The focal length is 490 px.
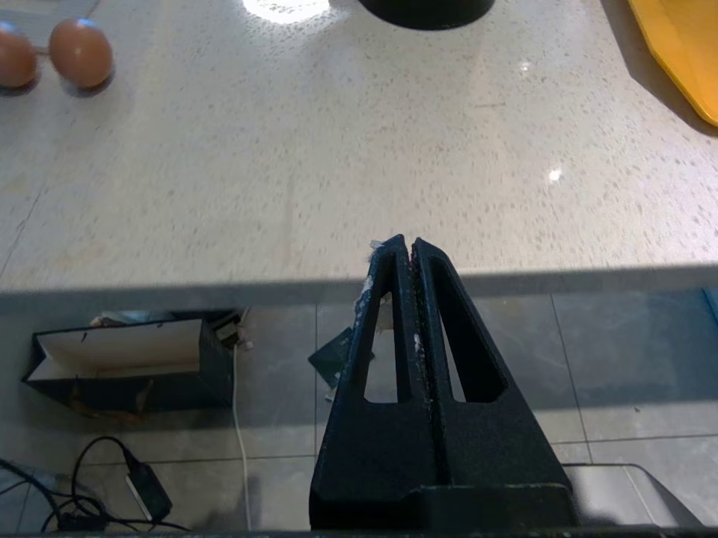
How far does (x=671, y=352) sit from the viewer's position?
116.6cm

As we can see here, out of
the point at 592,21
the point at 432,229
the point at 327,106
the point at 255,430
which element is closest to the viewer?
the point at 432,229

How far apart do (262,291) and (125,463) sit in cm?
103.1

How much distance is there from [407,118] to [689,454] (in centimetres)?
109.7

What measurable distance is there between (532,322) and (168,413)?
0.937 meters

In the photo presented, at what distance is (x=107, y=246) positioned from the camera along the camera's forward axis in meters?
0.328

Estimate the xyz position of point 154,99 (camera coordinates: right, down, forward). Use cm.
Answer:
(-16.5, -13.7, 39.1)

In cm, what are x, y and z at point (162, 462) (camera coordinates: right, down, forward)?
(-45.7, 45.1, 111.5)

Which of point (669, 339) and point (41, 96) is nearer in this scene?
point (41, 96)

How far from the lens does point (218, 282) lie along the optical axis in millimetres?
313

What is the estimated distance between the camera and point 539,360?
3.856 feet

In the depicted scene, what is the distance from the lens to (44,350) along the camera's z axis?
1.011m

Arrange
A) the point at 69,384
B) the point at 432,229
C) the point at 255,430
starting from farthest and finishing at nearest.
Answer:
the point at 255,430, the point at 69,384, the point at 432,229

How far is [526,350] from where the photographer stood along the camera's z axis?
46.87 inches

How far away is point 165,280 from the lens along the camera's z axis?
0.314 m

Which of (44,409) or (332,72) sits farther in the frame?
(44,409)

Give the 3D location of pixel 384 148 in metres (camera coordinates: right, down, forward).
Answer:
(0.019, -0.091, 0.367)

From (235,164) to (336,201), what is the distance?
0.083 m

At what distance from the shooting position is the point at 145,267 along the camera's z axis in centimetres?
32.0

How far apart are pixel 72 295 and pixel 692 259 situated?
0.417 metres

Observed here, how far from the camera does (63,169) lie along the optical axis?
0.361 meters

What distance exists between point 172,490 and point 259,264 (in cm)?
98.1

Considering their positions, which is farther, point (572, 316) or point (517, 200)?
point (572, 316)
